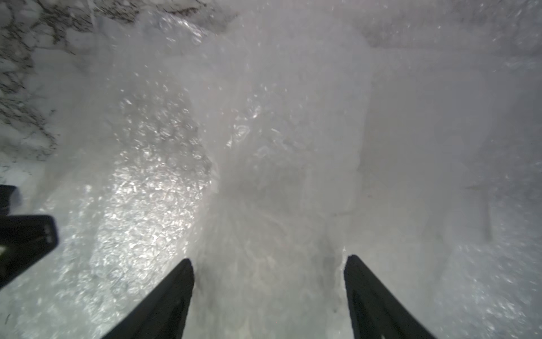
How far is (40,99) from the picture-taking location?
17.5 centimetres

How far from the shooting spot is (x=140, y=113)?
0.566 ft

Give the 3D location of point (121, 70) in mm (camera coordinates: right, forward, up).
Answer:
(-131, 174, 80)

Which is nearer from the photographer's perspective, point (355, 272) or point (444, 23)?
point (355, 272)

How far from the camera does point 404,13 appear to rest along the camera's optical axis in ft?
0.57

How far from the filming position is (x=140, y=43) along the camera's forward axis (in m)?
0.17

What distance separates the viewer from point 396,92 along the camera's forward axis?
6.76 inches

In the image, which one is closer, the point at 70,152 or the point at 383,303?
the point at 383,303

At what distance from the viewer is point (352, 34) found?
174 mm

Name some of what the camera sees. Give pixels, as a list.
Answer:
- blurred bubble wrap (264, 164)

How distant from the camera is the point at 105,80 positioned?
17.4 centimetres

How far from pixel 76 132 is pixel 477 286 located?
0.39 metres

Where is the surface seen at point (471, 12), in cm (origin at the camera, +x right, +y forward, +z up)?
(19.0, 17.3, 12.9)

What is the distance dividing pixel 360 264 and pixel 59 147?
259 mm

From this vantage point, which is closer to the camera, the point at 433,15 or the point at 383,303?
the point at 383,303

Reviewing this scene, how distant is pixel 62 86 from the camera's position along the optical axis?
0.17m

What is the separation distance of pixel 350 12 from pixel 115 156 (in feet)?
0.81

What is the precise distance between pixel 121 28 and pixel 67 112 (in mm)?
87
